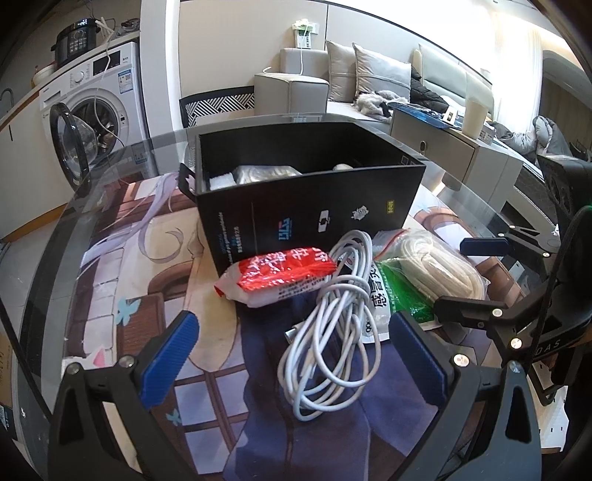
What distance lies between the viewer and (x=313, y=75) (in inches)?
49.31

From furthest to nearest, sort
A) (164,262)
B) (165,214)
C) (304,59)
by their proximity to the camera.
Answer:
(304,59) > (165,214) > (164,262)

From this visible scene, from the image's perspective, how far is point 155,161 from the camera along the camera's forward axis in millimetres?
329

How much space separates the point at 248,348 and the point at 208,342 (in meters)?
0.027

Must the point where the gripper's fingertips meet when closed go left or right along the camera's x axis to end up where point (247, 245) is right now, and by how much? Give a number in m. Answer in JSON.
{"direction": "left", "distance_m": 0.031}

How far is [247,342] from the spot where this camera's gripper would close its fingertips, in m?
0.039

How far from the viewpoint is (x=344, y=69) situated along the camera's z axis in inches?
44.73

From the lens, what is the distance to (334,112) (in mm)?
1005

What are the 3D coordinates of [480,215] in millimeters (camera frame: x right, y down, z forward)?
(286, -48, 261)

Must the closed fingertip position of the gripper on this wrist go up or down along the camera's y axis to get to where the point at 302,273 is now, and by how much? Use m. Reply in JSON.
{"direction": "up", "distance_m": 0.021}

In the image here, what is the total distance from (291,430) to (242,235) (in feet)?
0.399

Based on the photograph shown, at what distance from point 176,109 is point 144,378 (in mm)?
1408

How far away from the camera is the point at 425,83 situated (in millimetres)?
1414

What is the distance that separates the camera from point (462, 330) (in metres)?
0.134

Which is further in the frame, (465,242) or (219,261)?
(465,242)

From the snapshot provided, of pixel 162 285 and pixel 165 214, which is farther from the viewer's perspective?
pixel 165 214

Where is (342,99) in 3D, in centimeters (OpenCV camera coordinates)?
(31.7, -97.7, 126.6)

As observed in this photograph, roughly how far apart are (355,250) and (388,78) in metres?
1.523

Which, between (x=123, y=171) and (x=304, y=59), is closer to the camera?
(x=123, y=171)

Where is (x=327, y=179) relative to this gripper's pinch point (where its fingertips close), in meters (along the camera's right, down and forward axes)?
(0.021, -0.076, 0.006)

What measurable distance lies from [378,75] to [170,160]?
1.391 m

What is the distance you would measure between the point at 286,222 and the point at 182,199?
6.21 inches

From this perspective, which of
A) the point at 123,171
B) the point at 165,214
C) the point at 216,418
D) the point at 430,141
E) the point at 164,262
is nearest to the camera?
the point at 216,418

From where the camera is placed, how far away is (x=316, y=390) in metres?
0.101

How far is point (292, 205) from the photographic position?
0.141 m

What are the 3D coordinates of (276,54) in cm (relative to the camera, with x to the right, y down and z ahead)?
(-12.6, -134.6, 117.6)

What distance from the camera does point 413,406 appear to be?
0.100 meters
